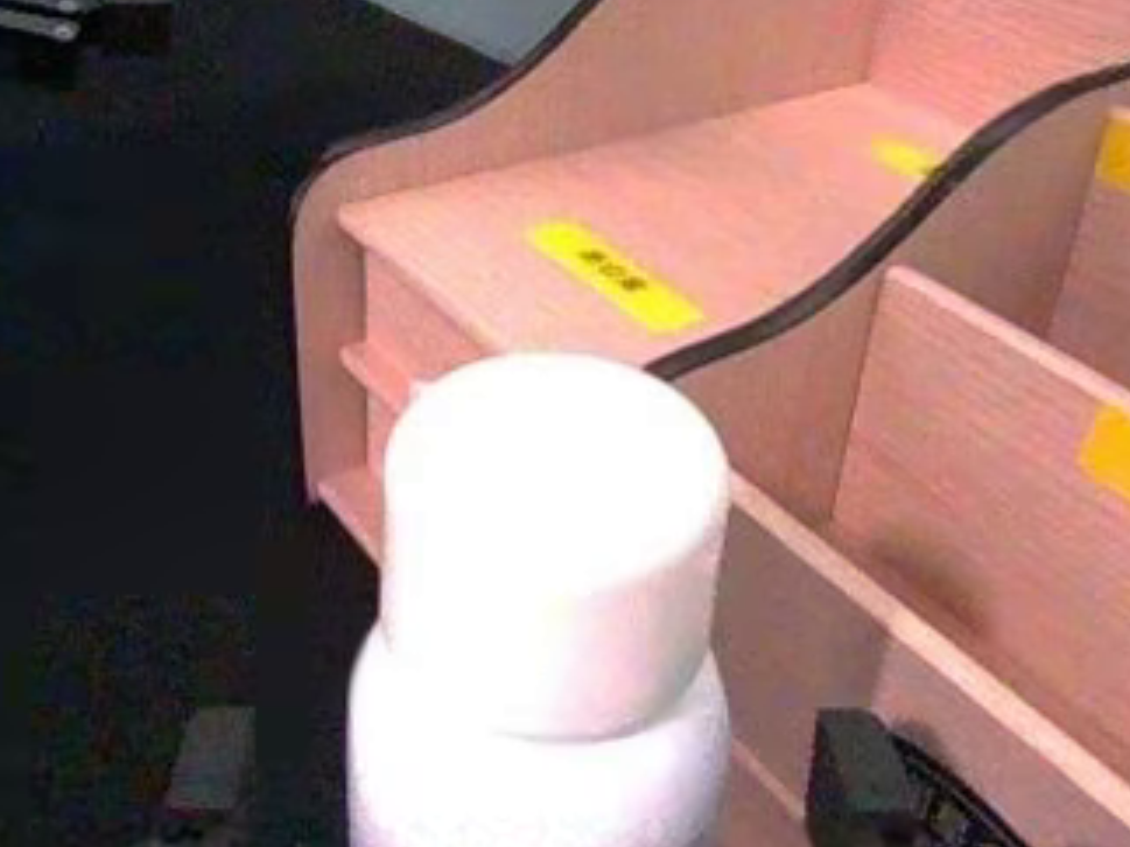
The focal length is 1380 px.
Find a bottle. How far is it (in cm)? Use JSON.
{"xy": [537, 708], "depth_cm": 13.5}
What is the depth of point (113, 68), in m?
0.62
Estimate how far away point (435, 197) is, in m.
0.33
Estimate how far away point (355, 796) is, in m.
0.16
